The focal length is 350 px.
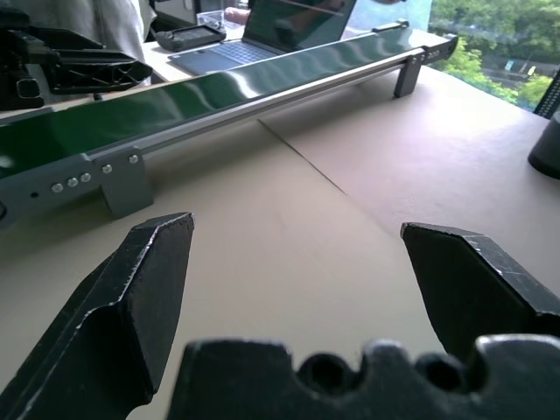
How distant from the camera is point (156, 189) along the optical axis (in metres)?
0.324

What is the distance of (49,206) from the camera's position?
0.252 metres

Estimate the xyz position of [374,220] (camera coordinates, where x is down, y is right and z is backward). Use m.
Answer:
(0.009, 0.084, -0.302)

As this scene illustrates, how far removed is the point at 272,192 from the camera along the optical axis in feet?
1.085

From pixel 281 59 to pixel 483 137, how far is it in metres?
0.257

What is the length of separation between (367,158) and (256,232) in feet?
0.529

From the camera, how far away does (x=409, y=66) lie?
0.459m

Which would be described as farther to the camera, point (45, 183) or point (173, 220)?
point (45, 183)

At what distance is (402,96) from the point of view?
0.487 meters

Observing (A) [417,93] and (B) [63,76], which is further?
(A) [417,93]

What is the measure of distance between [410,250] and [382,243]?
0.619ft

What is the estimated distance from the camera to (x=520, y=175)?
1.173 ft

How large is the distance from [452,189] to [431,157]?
0.184ft

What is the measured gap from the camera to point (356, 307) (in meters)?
0.234

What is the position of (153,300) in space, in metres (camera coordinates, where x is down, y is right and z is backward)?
(0.018, -0.024, -0.068)

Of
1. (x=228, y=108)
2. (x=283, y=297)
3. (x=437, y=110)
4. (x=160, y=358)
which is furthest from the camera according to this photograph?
(x=437, y=110)

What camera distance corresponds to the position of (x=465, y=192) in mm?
335

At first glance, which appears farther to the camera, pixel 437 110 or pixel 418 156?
pixel 437 110

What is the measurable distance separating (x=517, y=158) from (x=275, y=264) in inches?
12.04

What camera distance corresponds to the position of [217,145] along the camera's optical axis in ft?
1.271

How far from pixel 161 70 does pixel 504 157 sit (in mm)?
594

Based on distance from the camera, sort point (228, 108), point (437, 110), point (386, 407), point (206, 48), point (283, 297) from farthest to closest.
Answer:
point (206, 48) > point (437, 110) > point (228, 108) > point (283, 297) > point (386, 407)

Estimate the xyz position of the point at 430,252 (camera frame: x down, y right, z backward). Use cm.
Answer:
(1.1, 3.8, -8.8)
